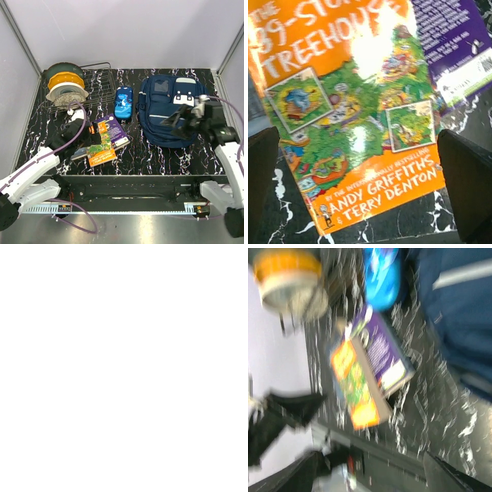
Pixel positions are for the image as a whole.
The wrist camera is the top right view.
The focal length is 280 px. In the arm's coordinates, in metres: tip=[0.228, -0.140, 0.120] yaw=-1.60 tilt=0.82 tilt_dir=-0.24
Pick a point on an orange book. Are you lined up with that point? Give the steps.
Orange book: pixel (353, 103)
Going straight down, the gripper lands at: (339, 116)
Gap right in the image ≈ 0.010 m
Gap up in the image ≈ 0.010 m
Image right, in the arm's axes = (cos(yaw), sin(yaw)) = (cos(-1.60), sin(-1.60)) = (-0.029, -1.000)
Image up, in the arm's axes = (-sin(yaw), cos(yaw)) = (1.000, -0.029)
Move = gap right × image right + gap up × image up = 0.010 × (-0.029, -1.000) + 0.010 × (1.000, -0.029) = (0.010, -0.010) m
Target = tip + move = (0.228, -0.140) + (0.010, -0.010) = (0.238, -0.150) m
Distance to move = √(0.010² + (-0.010)²) = 0.014 m
Lined up (within 0.02 m)? 0.014 < 0.02, so yes
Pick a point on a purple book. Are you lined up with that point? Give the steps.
Purple book: pixel (445, 18)
Going straight down, the gripper lands at: (339, 116)
Gap right in the image ≈ 0.100 m
Gap up in the image ≈ 0.086 m
Image right, in the arm's axes = (cos(yaw), sin(yaw)) = (cos(-1.60), sin(-1.60)) = (-0.029, -1.000)
Image up, in the arm's axes = (-sin(yaw), cos(yaw)) = (1.000, -0.029)
Move = gap right × image right + gap up × image up = 0.100 × (-0.029, -1.000) + 0.086 × (1.000, -0.029) = (0.083, -0.102) m
Target = tip + move = (0.228, -0.140) + (0.083, -0.102) = (0.311, -0.242) m
Distance to move = √(0.083² + (-0.102)²) = 0.132 m
Lined up (within 0.02 m)? 0.132 ≥ 0.02, so no
